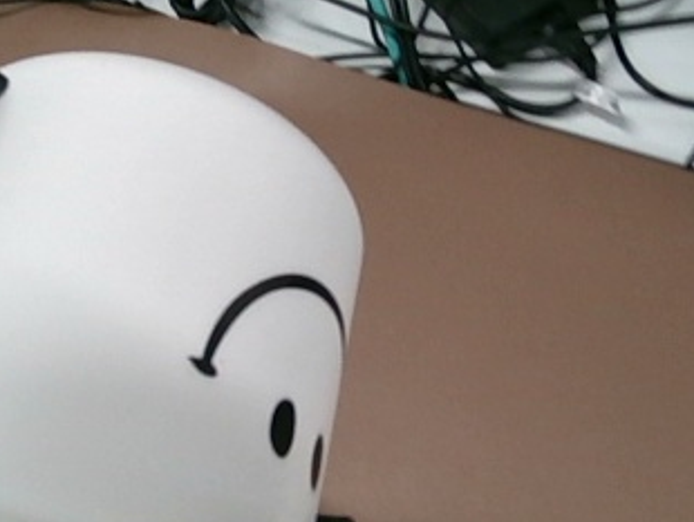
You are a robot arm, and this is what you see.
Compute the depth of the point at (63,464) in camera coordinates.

Approx. 4.2 in

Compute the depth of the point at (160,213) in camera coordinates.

Approx. 5.1 in

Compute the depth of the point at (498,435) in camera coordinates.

Approx. 16.7 in

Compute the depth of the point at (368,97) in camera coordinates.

Approx. 20.7 in

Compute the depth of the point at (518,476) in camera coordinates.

Approx. 16.3 in

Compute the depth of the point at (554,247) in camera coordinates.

Approx. 18.2 in

